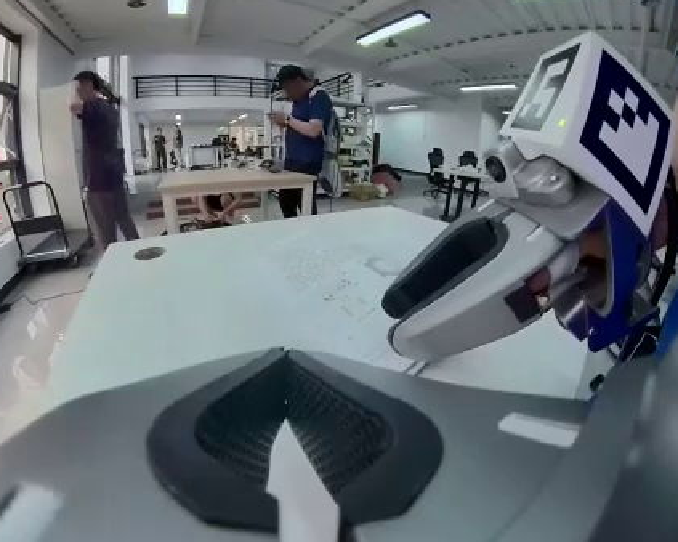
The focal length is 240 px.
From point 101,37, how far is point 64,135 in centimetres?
203.7

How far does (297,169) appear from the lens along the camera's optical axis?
1.794 meters

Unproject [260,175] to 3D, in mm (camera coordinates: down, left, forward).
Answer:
(-640, 513, 1472)

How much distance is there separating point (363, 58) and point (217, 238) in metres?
5.413

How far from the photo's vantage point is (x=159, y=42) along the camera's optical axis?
6.447 ft

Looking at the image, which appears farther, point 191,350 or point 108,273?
point 108,273

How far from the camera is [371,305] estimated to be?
0.306 meters

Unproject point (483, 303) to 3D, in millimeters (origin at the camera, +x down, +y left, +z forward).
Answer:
(17, -70, 116)

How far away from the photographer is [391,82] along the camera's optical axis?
443.9 cm

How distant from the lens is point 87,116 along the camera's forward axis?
798mm

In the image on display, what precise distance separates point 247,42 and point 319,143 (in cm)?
321.0

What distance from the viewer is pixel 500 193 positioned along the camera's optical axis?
14.3cm

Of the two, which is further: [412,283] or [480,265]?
[412,283]

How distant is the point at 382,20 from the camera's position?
2365mm

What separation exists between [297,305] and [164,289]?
0.180 m

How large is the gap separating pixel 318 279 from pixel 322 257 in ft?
0.240

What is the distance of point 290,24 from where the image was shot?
245.0 centimetres

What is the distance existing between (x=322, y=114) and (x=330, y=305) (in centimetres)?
175.8

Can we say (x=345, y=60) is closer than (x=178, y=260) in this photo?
No

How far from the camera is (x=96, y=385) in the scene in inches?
5.28

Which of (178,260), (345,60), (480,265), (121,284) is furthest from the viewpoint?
(345,60)

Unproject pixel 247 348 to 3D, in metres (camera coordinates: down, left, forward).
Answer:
(0.076, 0.084, 0.217)

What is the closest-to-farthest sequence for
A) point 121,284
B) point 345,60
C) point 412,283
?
point 412,283 < point 121,284 < point 345,60
